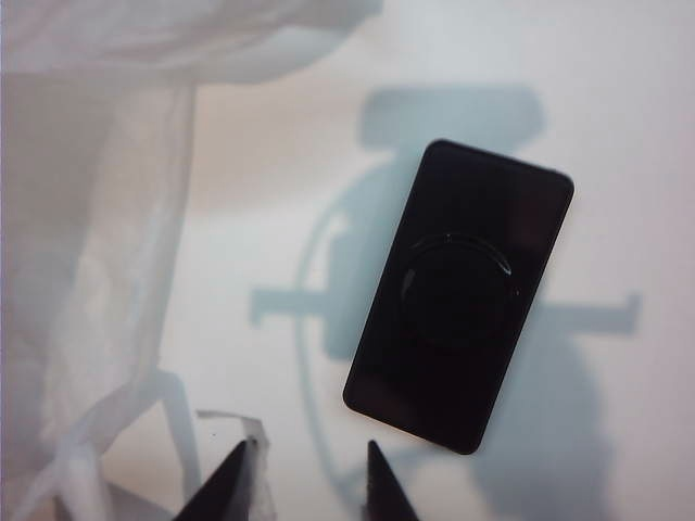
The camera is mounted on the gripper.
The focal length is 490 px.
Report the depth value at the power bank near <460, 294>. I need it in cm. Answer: Around 23.4 centimeters.
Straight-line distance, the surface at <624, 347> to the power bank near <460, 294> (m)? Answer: Around 0.085 meters.
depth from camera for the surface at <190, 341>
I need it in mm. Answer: Around 279 millimeters.
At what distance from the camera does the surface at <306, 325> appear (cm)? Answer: Around 26.7 centimeters.
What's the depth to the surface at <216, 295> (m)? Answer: Around 0.275 meters.
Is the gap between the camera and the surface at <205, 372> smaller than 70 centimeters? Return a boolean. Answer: True
